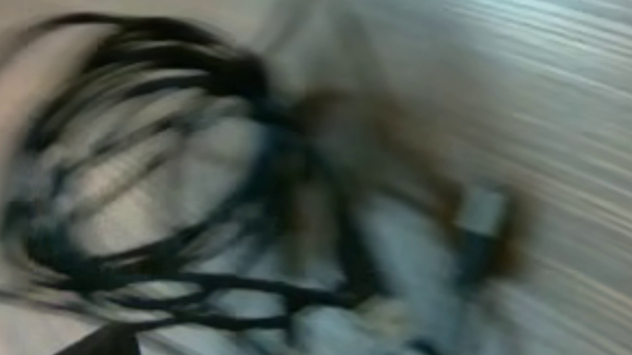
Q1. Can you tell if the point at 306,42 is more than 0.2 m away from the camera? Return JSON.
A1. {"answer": true}

